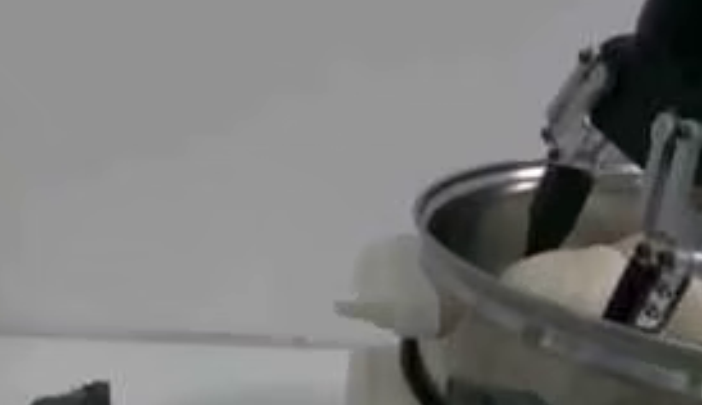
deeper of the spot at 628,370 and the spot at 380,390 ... The spot at 380,390.
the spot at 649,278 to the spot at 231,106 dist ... 44.0 centimeters.
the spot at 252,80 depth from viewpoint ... 69.2 centimeters.
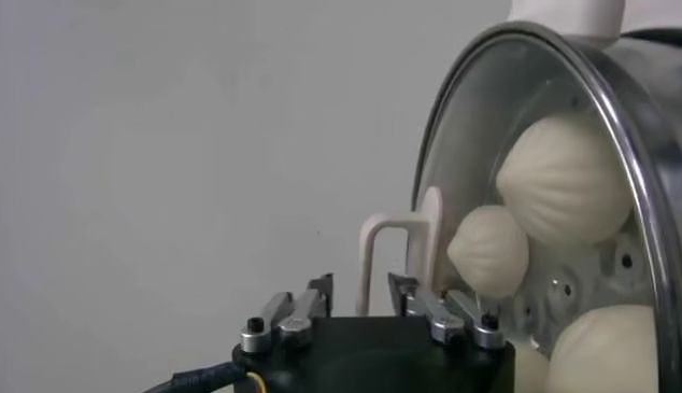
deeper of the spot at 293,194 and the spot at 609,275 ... The spot at 293,194.
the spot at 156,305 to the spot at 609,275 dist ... 61.6 centimeters.
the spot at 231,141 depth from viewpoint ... 53.1 centimeters.
